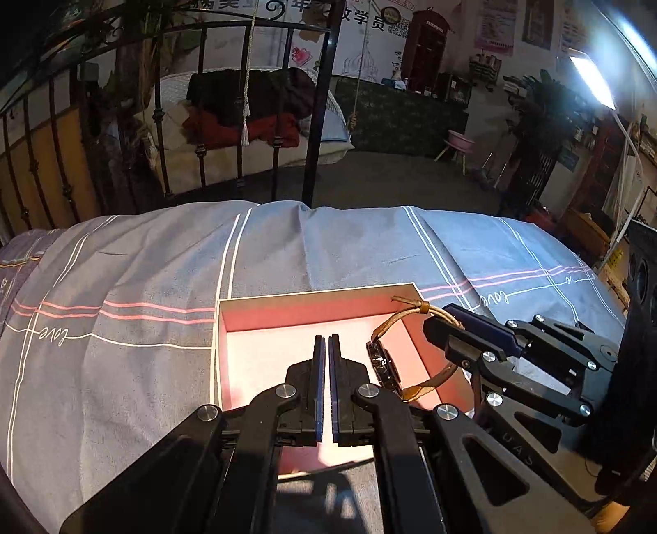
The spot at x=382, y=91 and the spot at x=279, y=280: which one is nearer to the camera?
The spot at x=279, y=280
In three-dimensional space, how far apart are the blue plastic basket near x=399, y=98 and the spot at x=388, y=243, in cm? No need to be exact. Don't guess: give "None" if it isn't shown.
None
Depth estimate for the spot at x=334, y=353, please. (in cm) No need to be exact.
10 centimetres
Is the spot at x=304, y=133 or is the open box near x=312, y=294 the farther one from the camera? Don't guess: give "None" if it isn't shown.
The spot at x=304, y=133
